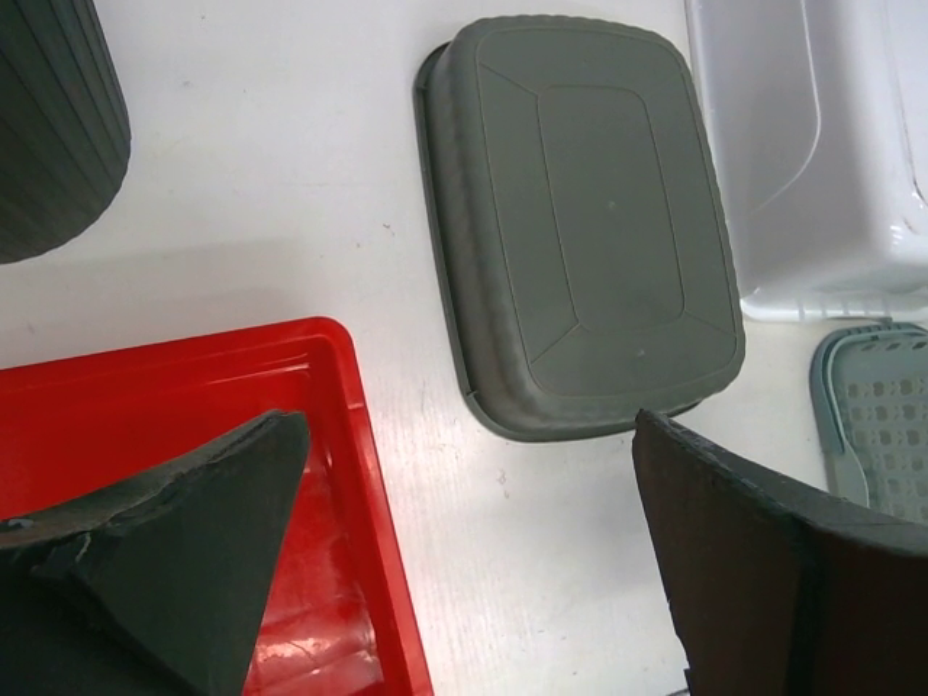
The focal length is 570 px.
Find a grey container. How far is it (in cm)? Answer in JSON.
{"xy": [582, 238], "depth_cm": 42.7}
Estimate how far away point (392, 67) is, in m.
0.462
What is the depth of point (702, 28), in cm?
55.7
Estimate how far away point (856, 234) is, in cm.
42.4
